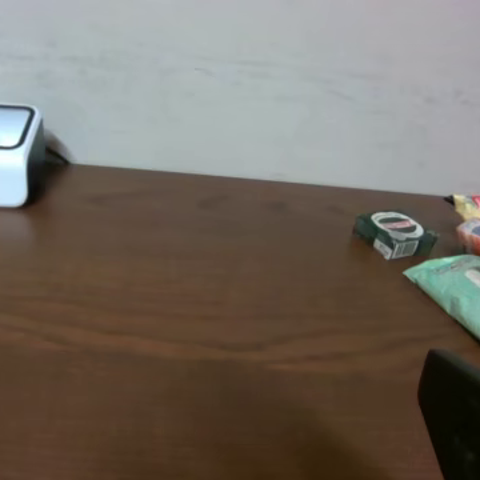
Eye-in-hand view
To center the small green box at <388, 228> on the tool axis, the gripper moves 21.3 cm right and 11.4 cm down.
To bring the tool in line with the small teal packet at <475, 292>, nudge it right.
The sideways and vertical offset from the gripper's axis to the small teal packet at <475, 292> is 24.6 cm right and 12.7 cm down.
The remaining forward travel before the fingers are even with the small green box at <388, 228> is 36.1 cm.
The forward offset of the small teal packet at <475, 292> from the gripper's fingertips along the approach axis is 25.1 cm.
